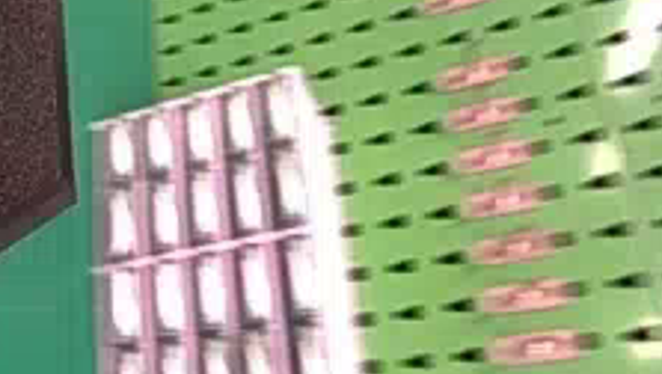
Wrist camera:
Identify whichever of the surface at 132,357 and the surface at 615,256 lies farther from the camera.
The surface at 615,256
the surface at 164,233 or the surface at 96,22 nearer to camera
The surface at 164,233
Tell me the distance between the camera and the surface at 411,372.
65.1 centimeters
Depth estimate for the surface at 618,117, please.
69.7 centimeters
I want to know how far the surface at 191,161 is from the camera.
61.0 centimeters
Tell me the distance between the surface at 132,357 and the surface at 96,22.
38.6 centimeters
